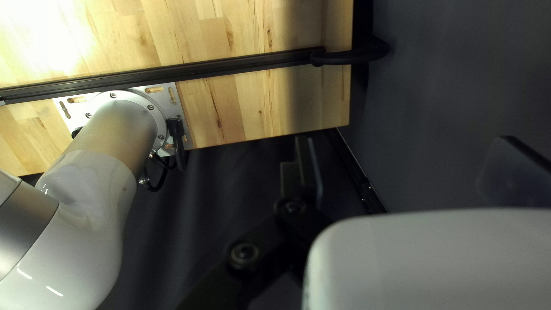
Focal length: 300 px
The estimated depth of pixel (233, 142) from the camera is 21.5 inches.
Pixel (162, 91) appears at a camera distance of 19.0 inches.
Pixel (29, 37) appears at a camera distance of 16.5 inches.
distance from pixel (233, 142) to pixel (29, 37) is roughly 12.8 inches
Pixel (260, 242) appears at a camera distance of 3.8 inches.
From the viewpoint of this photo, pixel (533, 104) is 11.1 inches away.
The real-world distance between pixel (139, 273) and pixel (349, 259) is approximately 25.4 inches.
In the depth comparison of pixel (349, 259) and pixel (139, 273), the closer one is pixel (349, 259).
